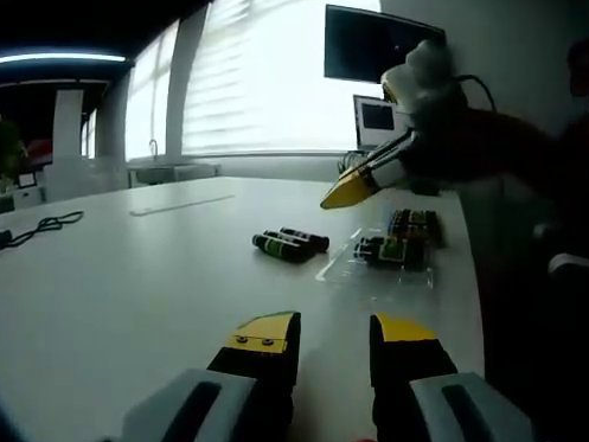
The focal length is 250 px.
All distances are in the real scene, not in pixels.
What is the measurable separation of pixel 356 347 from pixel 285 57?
1.935 metres

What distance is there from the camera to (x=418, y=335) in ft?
0.295

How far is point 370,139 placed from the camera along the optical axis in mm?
1008

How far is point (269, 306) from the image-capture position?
211mm

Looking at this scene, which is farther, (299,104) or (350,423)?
(299,104)

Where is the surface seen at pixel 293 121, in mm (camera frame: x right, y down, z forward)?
(-21, -682, 1637)

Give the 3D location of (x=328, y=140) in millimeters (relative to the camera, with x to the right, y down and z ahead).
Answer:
(208, -508, 1517)

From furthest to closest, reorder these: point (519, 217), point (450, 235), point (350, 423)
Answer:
point (519, 217), point (450, 235), point (350, 423)

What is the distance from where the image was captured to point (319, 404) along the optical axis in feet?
0.335

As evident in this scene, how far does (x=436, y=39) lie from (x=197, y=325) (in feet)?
4.922

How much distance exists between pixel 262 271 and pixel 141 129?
162.35 inches

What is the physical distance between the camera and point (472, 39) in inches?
33.02

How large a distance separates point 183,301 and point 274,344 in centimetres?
16.5

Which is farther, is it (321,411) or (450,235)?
(450,235)

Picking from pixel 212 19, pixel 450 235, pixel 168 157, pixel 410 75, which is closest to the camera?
pixel 410 75

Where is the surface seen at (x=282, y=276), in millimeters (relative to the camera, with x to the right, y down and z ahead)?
(-14, 61, 275)

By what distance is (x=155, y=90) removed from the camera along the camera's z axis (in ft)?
9.503

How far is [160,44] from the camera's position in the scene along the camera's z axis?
281.8 centimetres

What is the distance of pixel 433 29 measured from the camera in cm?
88.8

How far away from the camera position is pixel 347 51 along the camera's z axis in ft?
3.050

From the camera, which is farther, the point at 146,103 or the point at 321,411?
the point at 146,103

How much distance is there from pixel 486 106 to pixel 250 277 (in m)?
1.327

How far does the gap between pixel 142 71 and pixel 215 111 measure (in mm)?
2751
